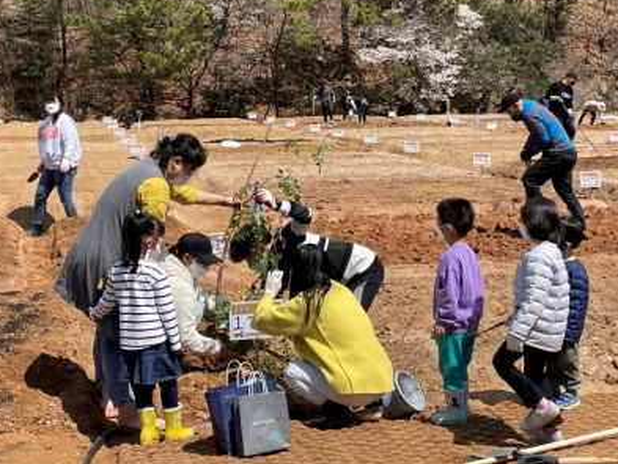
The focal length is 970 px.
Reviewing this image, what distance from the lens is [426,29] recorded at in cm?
4238

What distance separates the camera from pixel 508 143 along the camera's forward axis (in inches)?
1016

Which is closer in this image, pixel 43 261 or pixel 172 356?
pixel 172 356

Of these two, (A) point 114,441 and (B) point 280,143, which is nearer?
(A) point 114,441

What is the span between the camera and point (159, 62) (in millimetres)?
39613

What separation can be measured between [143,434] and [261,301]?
101 cm

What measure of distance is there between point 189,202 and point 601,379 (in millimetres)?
3137

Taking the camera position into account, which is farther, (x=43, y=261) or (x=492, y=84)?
(x=492, y=84)

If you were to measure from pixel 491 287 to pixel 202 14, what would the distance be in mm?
33383

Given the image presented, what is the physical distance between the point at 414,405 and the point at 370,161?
15.8 meters

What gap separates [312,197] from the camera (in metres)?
15.5

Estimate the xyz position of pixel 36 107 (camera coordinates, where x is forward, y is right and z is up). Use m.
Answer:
(45.82, -12.67, 5.80)

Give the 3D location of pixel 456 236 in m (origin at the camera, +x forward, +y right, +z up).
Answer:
(5.57, 0.86, -0.03)

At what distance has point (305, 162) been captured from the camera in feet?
21.1

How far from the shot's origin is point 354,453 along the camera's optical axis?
5.29m

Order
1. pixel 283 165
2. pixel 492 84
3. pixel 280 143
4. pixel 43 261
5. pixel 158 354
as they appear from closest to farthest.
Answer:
pixel 158 354 → pixel 43 261 → pixel 283 165 → pixel 280 143 → pixel 492 84

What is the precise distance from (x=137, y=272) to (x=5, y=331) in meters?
2.31

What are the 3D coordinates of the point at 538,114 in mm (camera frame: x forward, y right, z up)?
(10236, 2456, 1263)

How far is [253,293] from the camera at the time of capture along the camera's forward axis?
6.74m

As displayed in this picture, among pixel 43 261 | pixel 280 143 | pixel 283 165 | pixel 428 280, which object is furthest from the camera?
pixel 280 143

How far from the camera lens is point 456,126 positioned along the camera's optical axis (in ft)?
109

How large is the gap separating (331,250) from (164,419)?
147cm

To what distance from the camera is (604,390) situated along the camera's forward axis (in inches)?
260
